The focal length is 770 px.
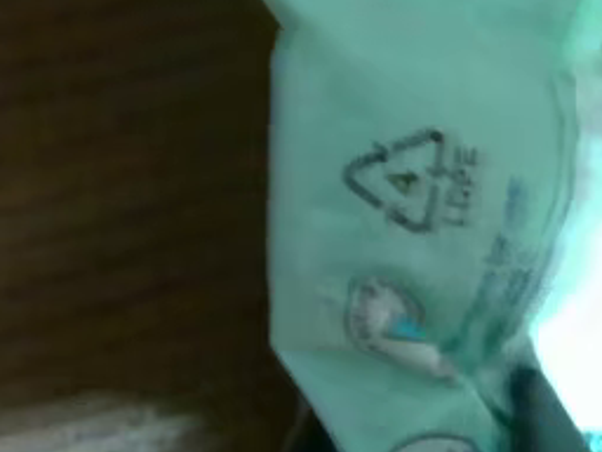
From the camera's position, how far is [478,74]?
0.079m

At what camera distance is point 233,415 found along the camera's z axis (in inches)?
4.22

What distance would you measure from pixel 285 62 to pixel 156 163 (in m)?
0.022

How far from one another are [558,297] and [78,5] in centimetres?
6.2

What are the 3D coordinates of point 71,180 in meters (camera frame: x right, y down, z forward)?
(-0.026, -0.006, 0.093)

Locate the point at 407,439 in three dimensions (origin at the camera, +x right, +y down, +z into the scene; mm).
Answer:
(10, 20, 73)

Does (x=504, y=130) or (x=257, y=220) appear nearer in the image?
(x=504, y=130)

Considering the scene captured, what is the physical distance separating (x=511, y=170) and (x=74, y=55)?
0.050 meters

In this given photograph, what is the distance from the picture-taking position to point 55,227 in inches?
3.70

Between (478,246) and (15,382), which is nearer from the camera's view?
(478,246)

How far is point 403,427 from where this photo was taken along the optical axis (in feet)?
0.242

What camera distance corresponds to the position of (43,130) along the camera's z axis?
0.090m

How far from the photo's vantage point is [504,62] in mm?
80

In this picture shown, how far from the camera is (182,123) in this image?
0.093 metres

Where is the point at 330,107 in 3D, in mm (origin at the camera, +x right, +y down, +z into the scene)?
(3, -12, 80)

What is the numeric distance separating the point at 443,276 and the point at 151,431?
48mm

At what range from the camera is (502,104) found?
0.078m

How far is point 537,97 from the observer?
7.9cm

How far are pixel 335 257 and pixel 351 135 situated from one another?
0.042 ft

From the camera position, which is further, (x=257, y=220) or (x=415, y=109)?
(x=257, y=220)

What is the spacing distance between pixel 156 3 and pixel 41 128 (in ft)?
0.062
